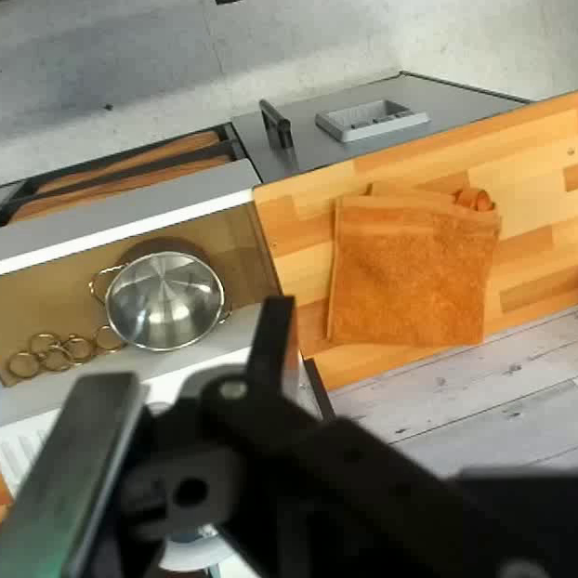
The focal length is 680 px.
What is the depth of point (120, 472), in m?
0.095
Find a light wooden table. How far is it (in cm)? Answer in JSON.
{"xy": [541, 141], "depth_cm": 73.2}
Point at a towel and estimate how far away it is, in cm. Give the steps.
Pixel: (415, 271)
Opposite edges: (332, 265), (489, 275)
Apparent size = sqrt((489 - 332)**2 + (275 - 265)**2) = 157 px
True size ~ 17.3 cm
Depth = focal length * true size / apparent size = 680 * 17.3 / 157 = 74.9 cm
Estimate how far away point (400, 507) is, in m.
0.078
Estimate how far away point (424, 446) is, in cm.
65.4
